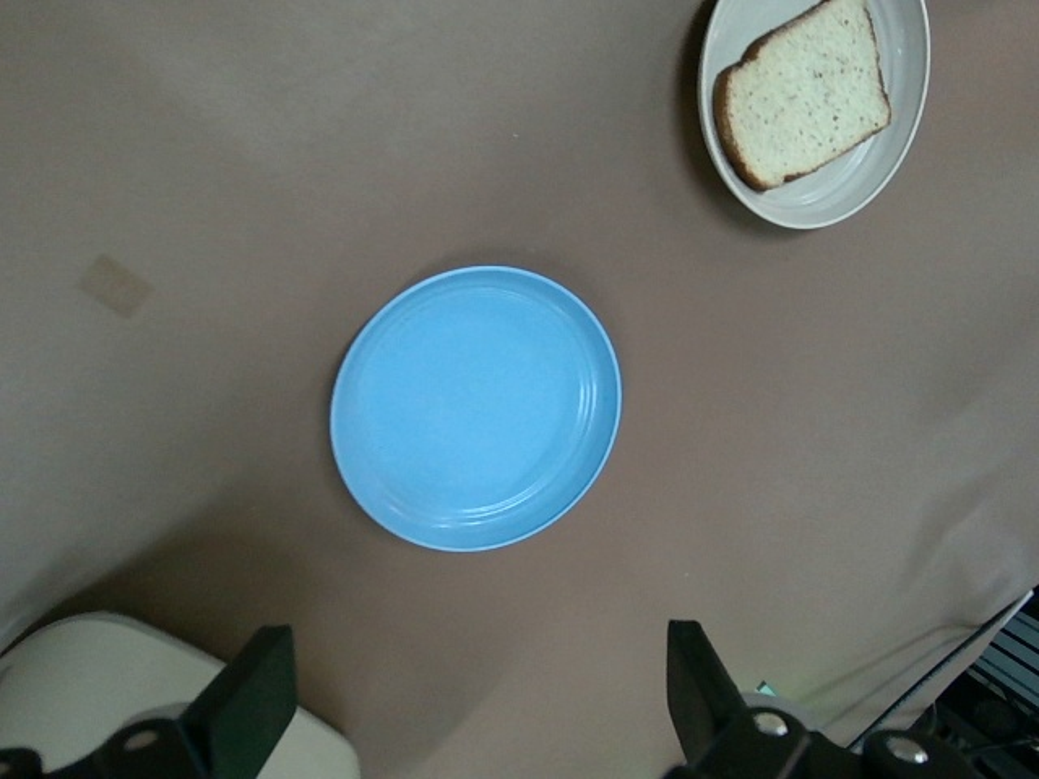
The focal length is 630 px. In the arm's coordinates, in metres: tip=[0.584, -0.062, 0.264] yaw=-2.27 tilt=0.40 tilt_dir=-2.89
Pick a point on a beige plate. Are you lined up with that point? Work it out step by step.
Beige plate: pixel (822, 198)
Going straight down, the gripper lands at: (375, 377)
Offset right in the image ≈ 0.345 m
Offset up in the image ≈ 0.102 m
Image right, in the arm's axes = (cos(yaw), sin(yaw)) = (cos(-2.27), sin(-2.27)) = (-0.644, -0.765)
Image up, in the arm's axes = (-sin(yaw), cos(yaw)) = (0.765, -0.644)
Move = offset right × image right + offset up × image up = 0.345 × (-0.644, -0.765) + 0.102 × (0.765, -0.644) = (-0.144, -0.330) m
Goal = tip + move = (0.584, -0.062) + (-0.144, -0.330) = (0.440, -0.392) m
Length of the move = √((-0.144)² + (-0.330)²) = 0.360 m
Lined up (within 0.02 m)? 0.360 ≥ 0.02, so no
